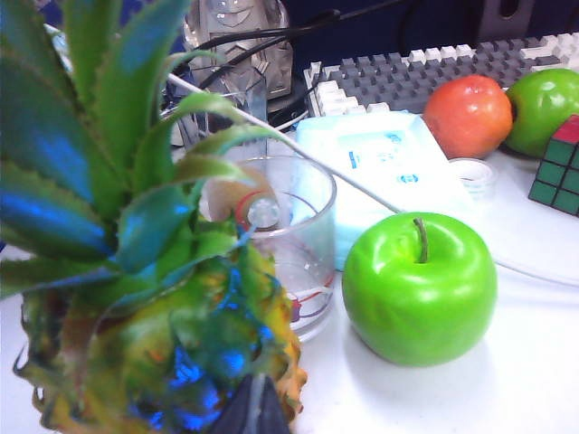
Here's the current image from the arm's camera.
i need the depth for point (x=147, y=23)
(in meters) Approximately 0.084 m.
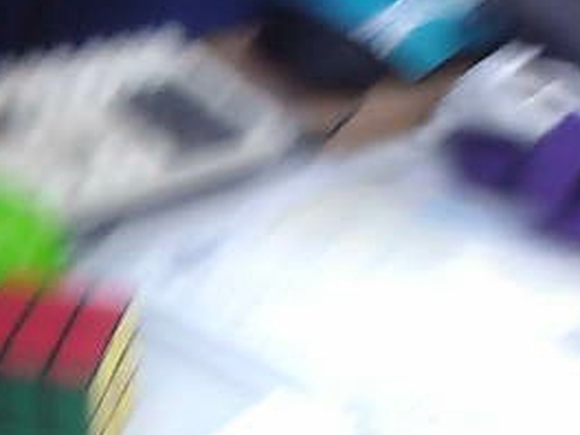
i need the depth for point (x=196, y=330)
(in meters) Approximately 0.484 m.
